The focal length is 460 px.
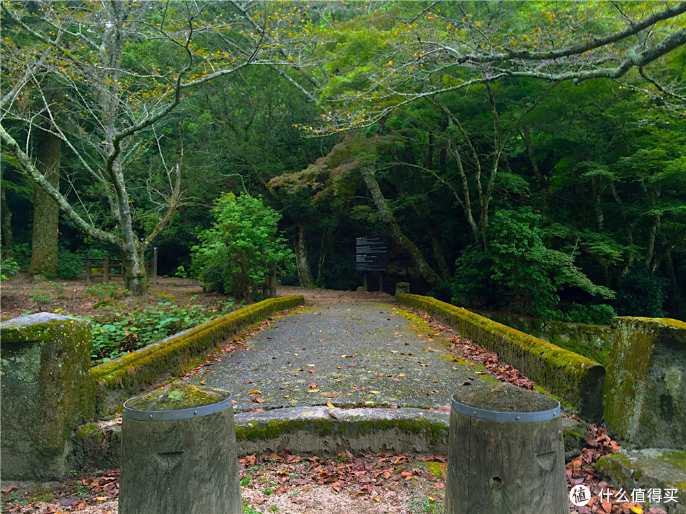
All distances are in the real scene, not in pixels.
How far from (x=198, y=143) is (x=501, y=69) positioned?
14087 millimetres

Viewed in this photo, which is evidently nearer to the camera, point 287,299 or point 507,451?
point 507,451

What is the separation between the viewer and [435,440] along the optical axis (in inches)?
152

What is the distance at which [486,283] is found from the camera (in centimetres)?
1457

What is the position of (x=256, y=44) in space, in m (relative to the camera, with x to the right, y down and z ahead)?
(-1.66, -4.10, 8.83)

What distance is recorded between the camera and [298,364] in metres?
6.23

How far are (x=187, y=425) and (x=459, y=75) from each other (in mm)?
13695

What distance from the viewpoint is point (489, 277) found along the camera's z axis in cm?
1425

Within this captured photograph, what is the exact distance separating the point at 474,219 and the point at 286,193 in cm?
834

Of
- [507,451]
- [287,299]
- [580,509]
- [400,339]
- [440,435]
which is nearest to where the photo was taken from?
[507,451]

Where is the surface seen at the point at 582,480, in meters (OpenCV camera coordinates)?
(1.73, 1.62, 3.31)

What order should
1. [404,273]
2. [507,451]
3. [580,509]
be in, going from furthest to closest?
[404,273] → [580,509] → [507,451]

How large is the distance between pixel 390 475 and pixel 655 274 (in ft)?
51.5

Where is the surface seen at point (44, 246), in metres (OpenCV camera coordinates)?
(-11.09, -0.41, 17.03)

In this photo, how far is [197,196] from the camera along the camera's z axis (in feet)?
62.3

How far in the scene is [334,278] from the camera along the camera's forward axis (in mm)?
22188

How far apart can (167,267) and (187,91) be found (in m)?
12.7

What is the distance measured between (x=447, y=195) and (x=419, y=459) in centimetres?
1578

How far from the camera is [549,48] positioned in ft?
27.8

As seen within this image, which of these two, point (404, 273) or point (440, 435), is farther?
point (404, 273)

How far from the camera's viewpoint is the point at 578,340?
13.0m

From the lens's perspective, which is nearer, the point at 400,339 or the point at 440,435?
the point at 440,435

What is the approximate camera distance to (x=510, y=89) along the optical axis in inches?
565
